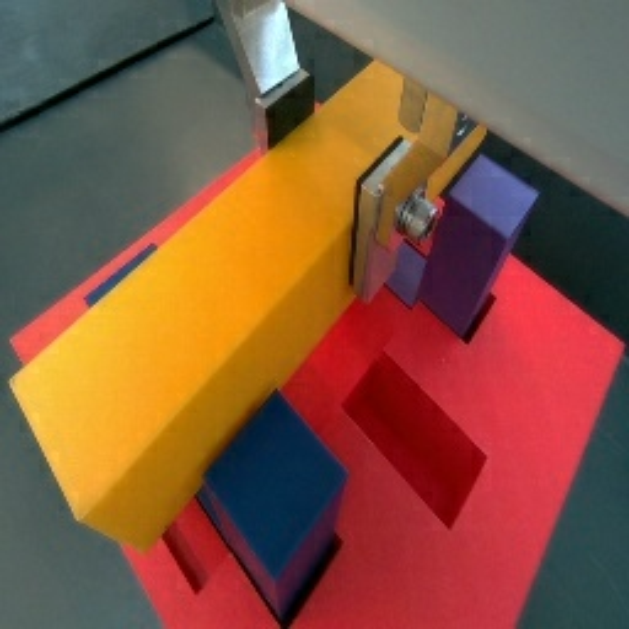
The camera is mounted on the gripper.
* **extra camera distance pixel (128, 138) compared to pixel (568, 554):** 13.1 cm
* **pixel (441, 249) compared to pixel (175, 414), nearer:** Pixel (175, 414)
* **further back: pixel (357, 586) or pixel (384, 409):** Pixel (384, 409)
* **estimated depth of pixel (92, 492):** 8.0 cm
